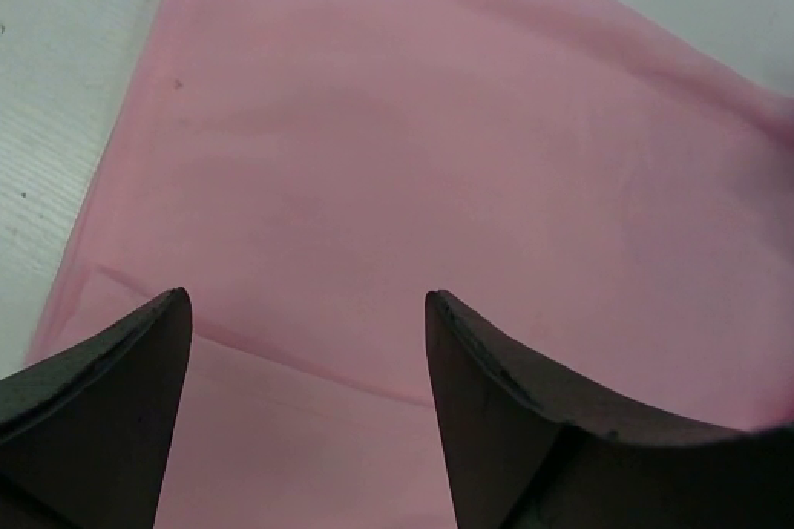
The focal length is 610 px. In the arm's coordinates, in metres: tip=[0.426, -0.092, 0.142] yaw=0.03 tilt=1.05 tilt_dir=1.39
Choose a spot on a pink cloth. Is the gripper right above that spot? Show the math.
Pink cloth: pixel (385, 109)
Going straight down, the gripper lands at: (225, 303)
Gap right in the image ~ 0.074 m
Gap up in the image ~ 0.095 m
Image right, in the arm's axes = (cos(yaw), sin(yaw)) = (cos(0.03), sin(0.03)) = (1.000, 0.030)
Image up, in the arm's axes = (-sin(yaw), cos(yaw)) = (-0.030, 1.000)
Move = gap right * image right + gap up * image up = 0.074 * (1.000, 0.030) + 0.095 * (-0.030, 1.000) = (0.071, 0.097) m
Target = tip + move = (0.426, -0.092) + (0.071, 0.097) = (0.497, 0.005) m
Length of the move = sqrt(0.071**2 + 0.097**2) = 0.120 m
Lined up (within 0.02 m)? 0.120 >= 0.02, so no
